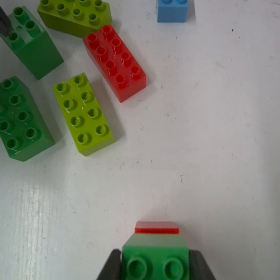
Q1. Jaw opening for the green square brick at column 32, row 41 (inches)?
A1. 1.3 in, roughly.

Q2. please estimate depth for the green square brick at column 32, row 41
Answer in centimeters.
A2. 16.3 cm or so.

